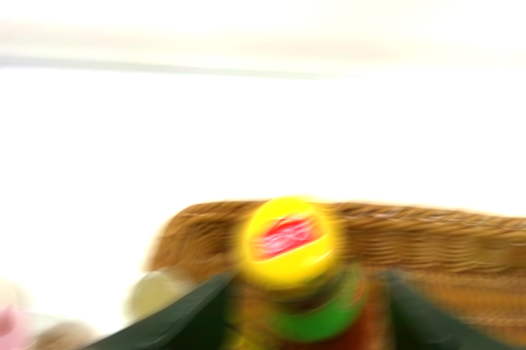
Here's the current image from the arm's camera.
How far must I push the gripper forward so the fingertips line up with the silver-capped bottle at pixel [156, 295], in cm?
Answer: 0.9 cm
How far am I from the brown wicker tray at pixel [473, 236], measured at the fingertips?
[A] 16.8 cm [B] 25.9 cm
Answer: A
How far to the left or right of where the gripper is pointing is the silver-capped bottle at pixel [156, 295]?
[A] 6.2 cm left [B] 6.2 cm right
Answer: A
